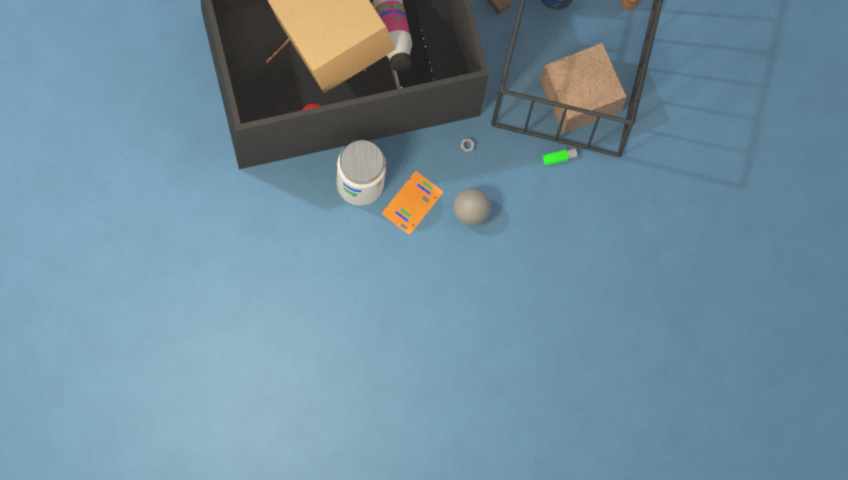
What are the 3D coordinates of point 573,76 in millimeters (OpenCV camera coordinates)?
(227, -248, 4669)

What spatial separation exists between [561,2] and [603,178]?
0.920 feet

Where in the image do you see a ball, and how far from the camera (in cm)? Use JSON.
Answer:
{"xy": [472, 206], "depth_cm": 464.1}

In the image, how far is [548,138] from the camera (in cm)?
472.2

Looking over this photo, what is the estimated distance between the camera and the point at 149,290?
15.242 ft

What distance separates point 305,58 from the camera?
449.1 cm

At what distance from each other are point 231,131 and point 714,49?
2.506 ft

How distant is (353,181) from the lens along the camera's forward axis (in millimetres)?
4567

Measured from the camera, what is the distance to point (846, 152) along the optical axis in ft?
15.567

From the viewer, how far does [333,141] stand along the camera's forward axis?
15.324 feet

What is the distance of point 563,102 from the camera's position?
15.283 ft

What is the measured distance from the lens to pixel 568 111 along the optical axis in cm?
465.5

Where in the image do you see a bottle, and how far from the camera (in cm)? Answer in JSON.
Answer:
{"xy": [396, 32], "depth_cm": 458.7}

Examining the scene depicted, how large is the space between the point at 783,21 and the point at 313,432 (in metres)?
0.978

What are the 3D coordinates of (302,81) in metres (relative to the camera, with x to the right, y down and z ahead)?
(-0.187, -0.244, 4.731)

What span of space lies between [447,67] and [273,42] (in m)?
0.271
